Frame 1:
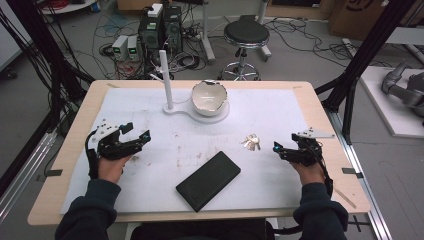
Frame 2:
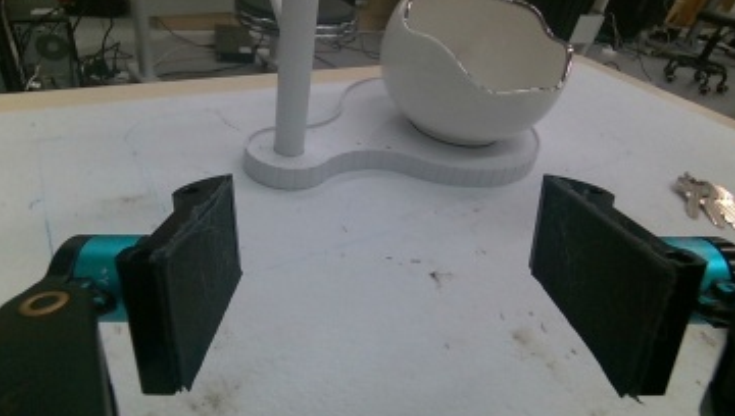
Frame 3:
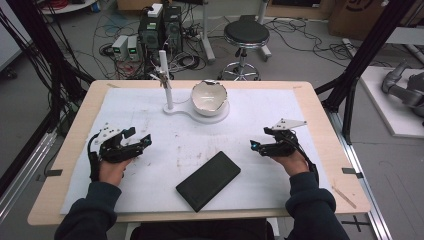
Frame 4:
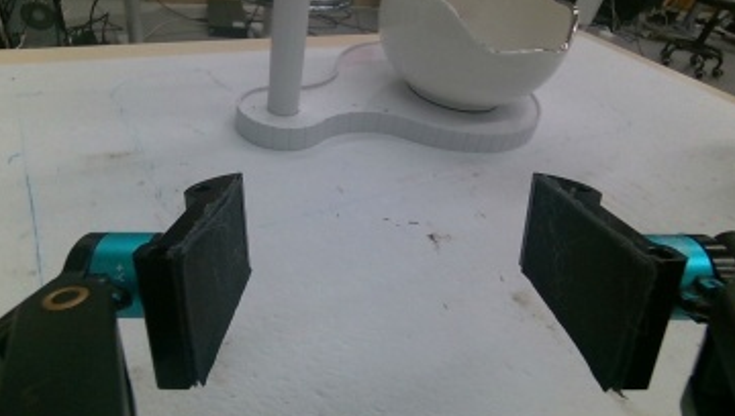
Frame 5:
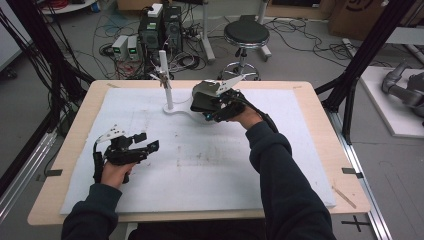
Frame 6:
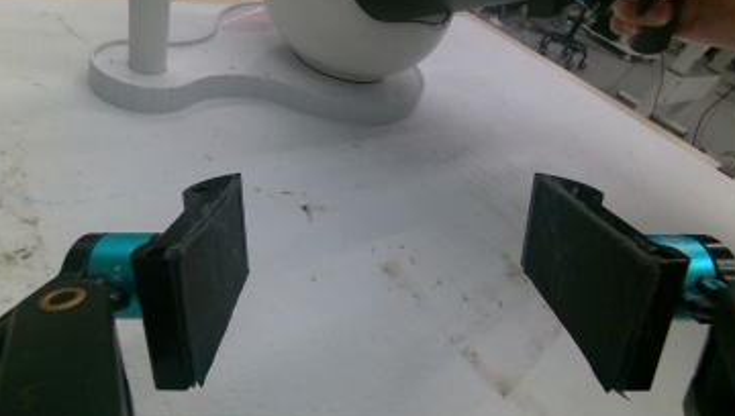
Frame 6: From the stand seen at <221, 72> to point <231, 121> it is 3.6 cm.
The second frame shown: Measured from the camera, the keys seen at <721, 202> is 36.7 cm away.
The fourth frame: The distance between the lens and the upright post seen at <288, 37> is 24.9 cm.
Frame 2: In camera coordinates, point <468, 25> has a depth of 35.8 cm.
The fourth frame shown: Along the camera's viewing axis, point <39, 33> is 128.6 cm out.
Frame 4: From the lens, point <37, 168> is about 21.6 cm away.
